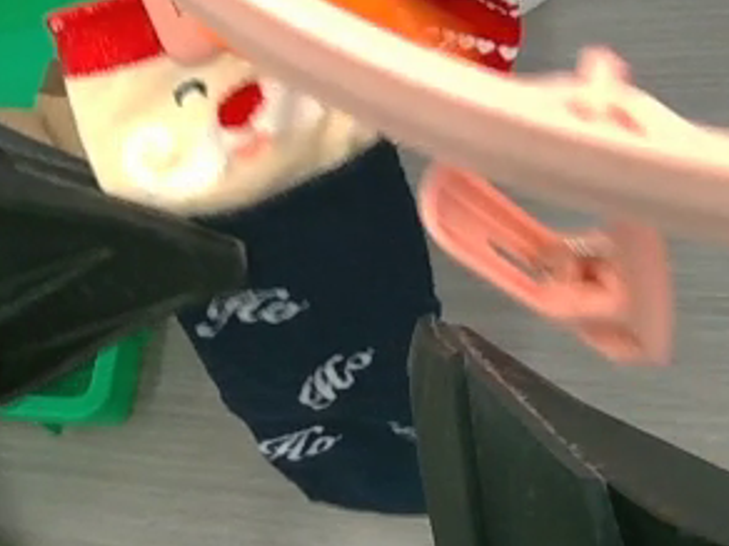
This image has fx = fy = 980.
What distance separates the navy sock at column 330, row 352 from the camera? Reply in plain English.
The range from the camera to the navy sock at column 330, row 352 is 30.4 centimetres.

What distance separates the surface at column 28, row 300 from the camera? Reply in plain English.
The range from the camera to the surface at column 28, row 300 is 23.1 centimetres.

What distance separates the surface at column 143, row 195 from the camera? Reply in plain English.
The range from the camera to the surface at column 143, row 195 is 24.0 centimetres.

